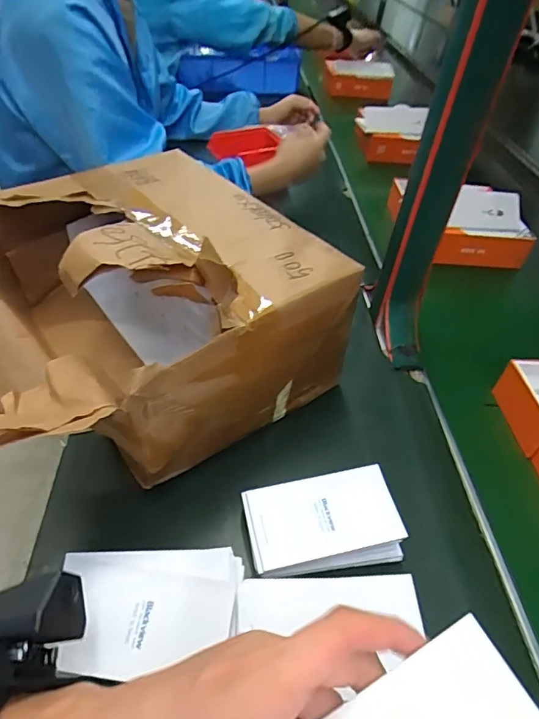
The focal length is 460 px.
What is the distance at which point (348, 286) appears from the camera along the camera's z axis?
0.43 metres

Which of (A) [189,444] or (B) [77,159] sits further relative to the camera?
(B) [77,159]

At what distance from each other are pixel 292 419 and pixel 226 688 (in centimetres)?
32.8

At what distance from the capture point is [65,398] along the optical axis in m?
0.33

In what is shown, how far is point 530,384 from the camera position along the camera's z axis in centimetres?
51.8

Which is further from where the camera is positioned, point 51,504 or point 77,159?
point 77,159

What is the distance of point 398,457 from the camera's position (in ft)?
1.64

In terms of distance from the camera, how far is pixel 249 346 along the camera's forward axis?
37.2cm

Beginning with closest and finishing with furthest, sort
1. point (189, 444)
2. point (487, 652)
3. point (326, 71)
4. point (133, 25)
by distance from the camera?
point (487, 652), point (189, 444), point (133, 25), point (326, 71)

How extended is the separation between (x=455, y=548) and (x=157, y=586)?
26.4cm

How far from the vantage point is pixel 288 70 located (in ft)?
4.22

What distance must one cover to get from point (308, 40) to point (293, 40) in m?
0.05

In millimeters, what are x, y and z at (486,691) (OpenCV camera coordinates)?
(86, 132, 184)

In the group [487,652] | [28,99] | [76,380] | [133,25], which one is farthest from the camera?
[133,25]

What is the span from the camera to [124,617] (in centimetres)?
31.5

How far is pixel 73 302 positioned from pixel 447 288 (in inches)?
23.49

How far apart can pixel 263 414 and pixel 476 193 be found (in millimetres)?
528

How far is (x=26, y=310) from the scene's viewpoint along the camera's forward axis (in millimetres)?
613

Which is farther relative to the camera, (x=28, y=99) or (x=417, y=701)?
(x=28, y=99)

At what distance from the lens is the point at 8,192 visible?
50.3cm

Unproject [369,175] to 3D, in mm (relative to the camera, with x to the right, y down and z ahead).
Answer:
(223, -410, 1038)

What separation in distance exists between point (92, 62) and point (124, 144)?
0.11m

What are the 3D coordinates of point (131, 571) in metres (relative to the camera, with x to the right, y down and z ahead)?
(-0.099, 0.153, 0.334)
